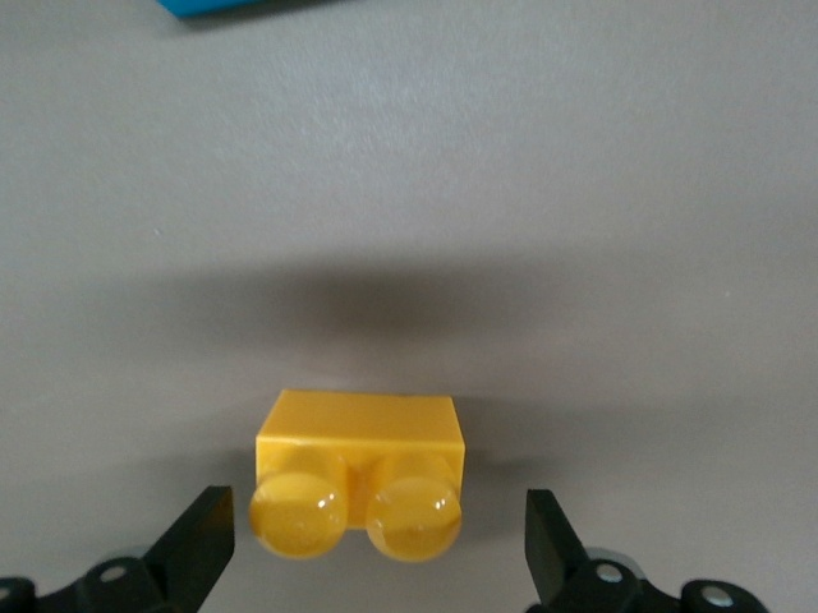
(1) 0.03 metres wide hole, the yellow block located at (345, 460) pass or not
[a] No
[b] Yes
Solution: a
(2) Along the viewing direction, how far away is the yellow block located at (345, 460)?
[a] 0.055 metres
[b] 0.077 metres
[c] 0.108 metres
[d] 0.152 metres
Solution: d
